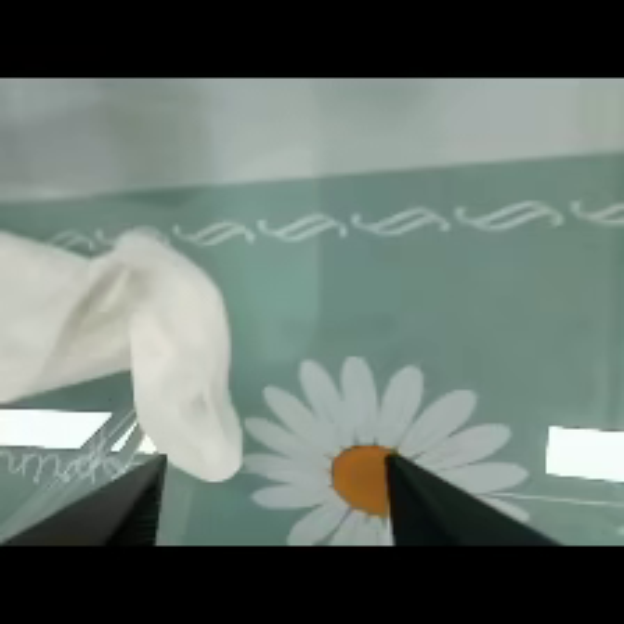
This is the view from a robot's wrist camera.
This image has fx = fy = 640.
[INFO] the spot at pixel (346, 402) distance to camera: 26.5 cm.
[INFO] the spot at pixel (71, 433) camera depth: 32.2 cm.
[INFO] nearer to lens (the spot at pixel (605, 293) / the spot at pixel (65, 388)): The spot at pixel (605, 293).
